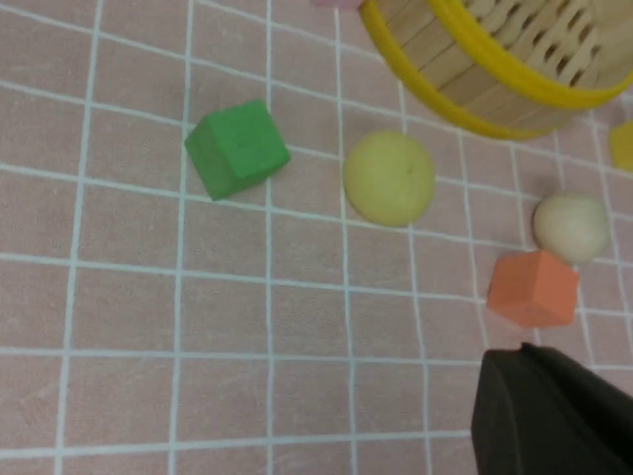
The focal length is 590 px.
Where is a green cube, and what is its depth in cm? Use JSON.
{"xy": [239, 152], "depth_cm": 27.9}
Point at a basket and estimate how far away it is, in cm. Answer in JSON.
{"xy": [512, 63], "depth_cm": 35.0}
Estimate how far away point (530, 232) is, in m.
0.410
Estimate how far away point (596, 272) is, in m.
0.440
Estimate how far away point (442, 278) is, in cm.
36.2
